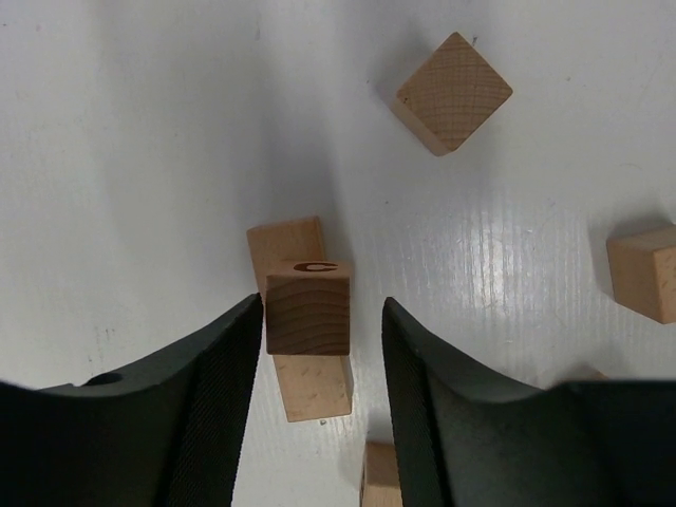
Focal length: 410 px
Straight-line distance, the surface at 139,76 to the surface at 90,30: 28 mm.
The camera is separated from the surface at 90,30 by 176 mm.
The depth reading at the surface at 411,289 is 188 mm.
